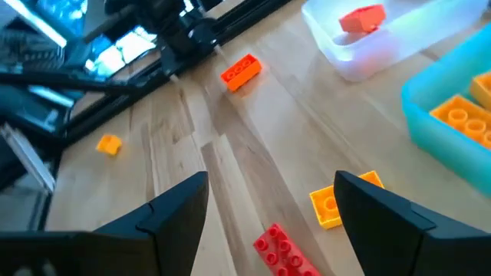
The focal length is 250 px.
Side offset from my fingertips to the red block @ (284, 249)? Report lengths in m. right by 0.020 m
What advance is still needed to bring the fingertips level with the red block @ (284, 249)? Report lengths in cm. 8.0 cm
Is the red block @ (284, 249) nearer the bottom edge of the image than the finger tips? yes
